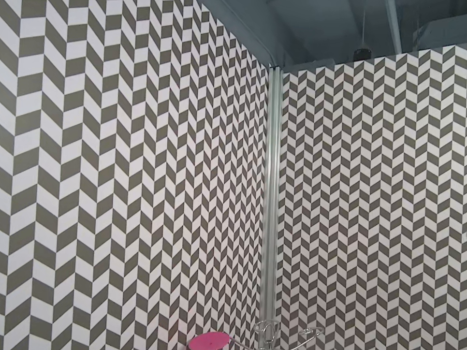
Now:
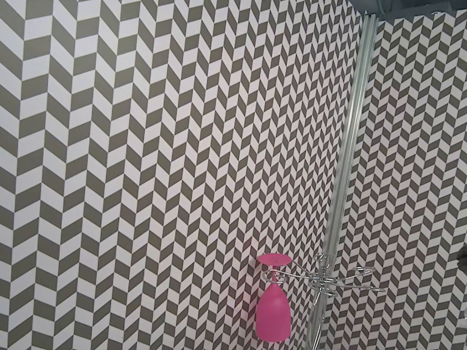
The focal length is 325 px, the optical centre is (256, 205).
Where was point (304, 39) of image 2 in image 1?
[216, 91]
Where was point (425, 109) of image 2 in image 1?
[340, 154]
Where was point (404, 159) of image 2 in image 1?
[329, 203]
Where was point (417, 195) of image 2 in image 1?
[348, 238]
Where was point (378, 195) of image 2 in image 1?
[309, 243]
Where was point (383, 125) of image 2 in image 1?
[303, 172]
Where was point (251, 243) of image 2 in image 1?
[180, 328]
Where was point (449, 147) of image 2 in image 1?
[369, 187]
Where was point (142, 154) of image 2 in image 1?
[12, 250]
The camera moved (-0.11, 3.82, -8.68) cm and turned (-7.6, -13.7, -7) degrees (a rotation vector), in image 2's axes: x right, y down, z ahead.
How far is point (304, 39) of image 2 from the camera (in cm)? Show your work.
Same point in image 1: (216, 91)
Lens distortion: small, but non-square pixels can throw off triangulation
Depth by eye ~ 71.7 cm
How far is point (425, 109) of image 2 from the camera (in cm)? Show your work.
Same point in image 1: (340, 154)
Lens distortion: small, but non-square pixels can throw off triangulation
Depth by eye ~ 81.3 cm
